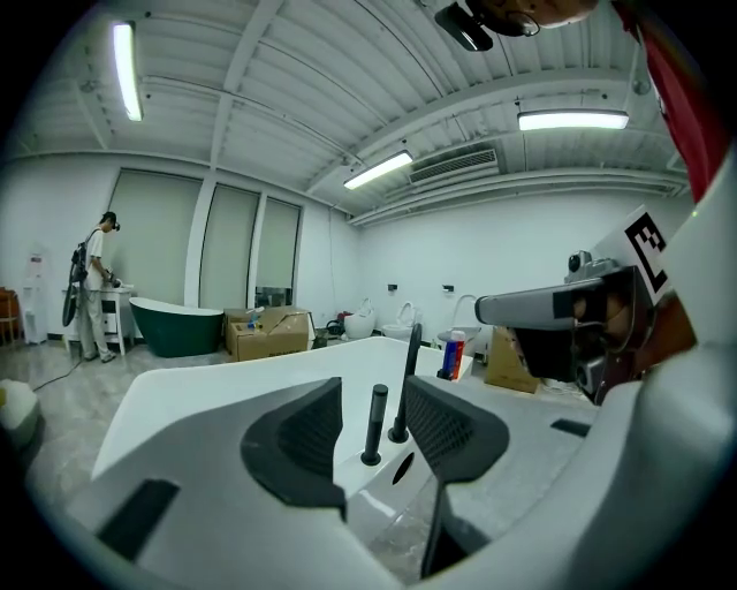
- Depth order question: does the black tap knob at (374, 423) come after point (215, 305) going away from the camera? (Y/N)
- N.
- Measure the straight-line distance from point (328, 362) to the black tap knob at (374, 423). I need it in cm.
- Roughly 78.7 cm.
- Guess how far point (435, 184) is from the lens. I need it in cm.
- Roughly 246.6 cm.
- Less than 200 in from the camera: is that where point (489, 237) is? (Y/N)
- Y.
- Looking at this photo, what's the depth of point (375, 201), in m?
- Roughly 3.700 m.
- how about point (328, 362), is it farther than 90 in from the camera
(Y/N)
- N.
